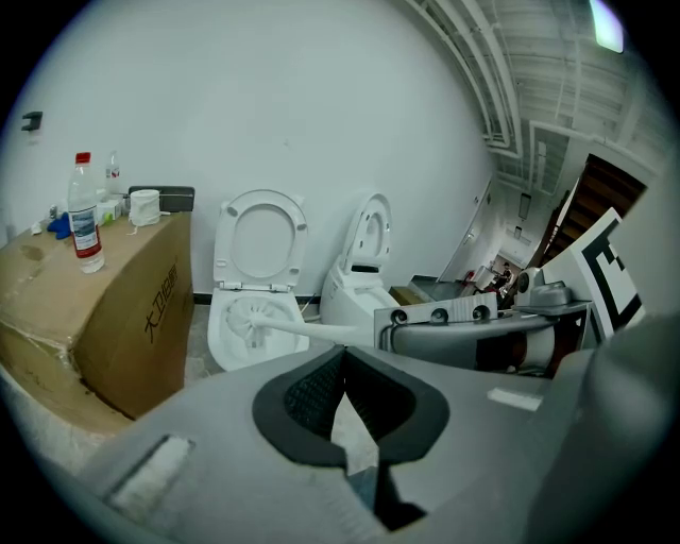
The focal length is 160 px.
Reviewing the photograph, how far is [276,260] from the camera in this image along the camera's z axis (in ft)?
2.111

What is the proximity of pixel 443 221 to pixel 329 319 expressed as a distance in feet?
5.769

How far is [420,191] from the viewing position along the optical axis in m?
1.286

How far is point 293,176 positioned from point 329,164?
0.222 meters

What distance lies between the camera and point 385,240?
1.124 m

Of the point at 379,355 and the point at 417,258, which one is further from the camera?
the point at 417,258

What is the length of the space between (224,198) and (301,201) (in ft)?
1.345

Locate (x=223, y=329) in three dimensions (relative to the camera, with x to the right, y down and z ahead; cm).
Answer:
(-43.9, 22.3, 49.4)

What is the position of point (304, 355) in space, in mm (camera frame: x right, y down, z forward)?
(-23, 52, 89)

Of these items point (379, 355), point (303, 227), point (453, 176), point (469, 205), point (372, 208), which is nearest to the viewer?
point (379, 355)

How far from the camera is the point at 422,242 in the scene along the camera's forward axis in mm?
1719

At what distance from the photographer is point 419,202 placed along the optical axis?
134.8 centimetres

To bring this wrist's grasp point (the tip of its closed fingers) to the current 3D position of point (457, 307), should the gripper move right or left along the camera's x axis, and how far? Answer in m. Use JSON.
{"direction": "right", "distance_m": 0.073}

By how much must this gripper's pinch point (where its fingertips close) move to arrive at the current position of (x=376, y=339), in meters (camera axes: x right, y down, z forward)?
(0.019, 0.001, 0.007)

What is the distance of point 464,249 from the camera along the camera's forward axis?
8.605ft

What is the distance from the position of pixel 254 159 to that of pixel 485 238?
4.657m

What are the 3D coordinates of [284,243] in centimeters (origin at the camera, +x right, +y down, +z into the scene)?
(-23.8, -10.7, 63.1)

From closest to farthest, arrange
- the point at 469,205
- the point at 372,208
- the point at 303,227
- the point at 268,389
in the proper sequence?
the point at 268,389 → the point at 303,227 → the point at 372,208 → the point at 469,205

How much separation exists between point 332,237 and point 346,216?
0.178 meters

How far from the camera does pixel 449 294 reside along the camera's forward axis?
245.8cm

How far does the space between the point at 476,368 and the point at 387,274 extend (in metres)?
1.666

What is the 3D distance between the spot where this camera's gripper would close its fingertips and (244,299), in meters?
0.652

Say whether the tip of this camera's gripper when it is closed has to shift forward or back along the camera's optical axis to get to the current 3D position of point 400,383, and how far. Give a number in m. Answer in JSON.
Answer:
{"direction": "back", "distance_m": 0.049}

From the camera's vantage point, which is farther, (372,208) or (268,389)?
(372,208)

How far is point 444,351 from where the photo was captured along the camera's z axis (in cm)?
8.2

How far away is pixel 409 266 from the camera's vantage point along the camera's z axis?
72.39 inches

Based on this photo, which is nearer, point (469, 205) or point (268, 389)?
point (268, 389)
